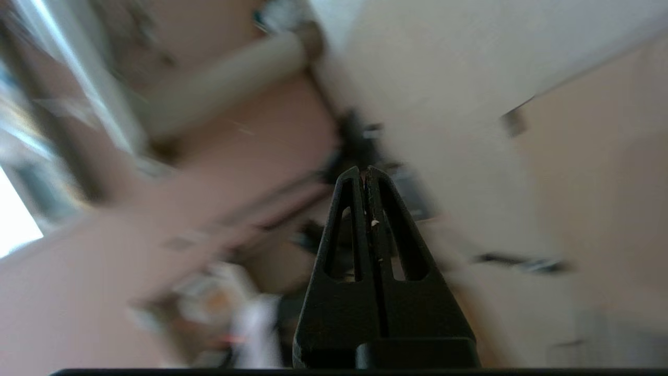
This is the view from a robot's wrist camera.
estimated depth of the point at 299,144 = 1.57 meters
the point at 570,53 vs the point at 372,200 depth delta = 0.36 meters
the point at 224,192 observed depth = 1.50 meters
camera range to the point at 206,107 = 1.25 meters
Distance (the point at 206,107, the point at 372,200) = 1.29 meters
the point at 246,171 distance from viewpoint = 1.52 meters
